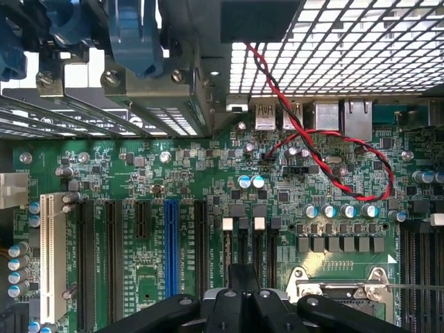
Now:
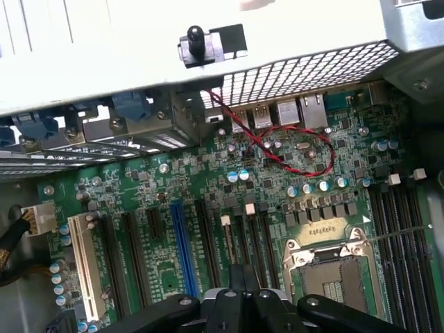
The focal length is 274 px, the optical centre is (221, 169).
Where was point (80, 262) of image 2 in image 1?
[46, 250]
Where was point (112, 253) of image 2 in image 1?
[86, 245]
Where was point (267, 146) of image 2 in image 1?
[292, 152]
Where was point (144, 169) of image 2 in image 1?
[142, 154]
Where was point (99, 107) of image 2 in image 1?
[91, 50]
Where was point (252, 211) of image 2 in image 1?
[262, 227]
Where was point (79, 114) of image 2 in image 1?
[61, 56]
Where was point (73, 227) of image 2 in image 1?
[44, 207]
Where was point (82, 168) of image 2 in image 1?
[70, 140]
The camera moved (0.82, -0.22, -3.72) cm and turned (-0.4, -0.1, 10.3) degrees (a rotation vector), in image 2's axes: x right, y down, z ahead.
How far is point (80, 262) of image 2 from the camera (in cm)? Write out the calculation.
Same point in image 1: (46, 250)
Lens distortion: small
With the camera's turn undone = (46, 250) rotated by (0.4, 0.1, -10.3) degrees = (64, 278)
Shift in x = 64 - 80 = -16 px
Pixels from centre = 64 - 221 = -157 px
Depth = (focal length · move right - pixels from centre · move ahead) / shift = (274 · 0.82 - (-157) · (-3.72)) / (-16) = (224.68 - 584.04) / (-16) = -359.36 / (-16) = 22.5 cm
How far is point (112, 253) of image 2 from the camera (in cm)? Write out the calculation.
Same point in image 1: (86, 245)
Lens distortion: small
With the camera's turn undone = (86, 245) rotated by (0.4, 0.1, -10.3) degrees = (102, 266)
Shift in y = 266 - 253 = 13 px
Pixels from centre = 266 - 169 = 97 px
Depth = (focal length · move down - pixels from centre · move ahead) / shift = (274 · (-0.22) - 97 · (-3.72)) / 13 = (-60.28 - (-360.84)) / 13 = 300.56 / 13 = 23.1 cm
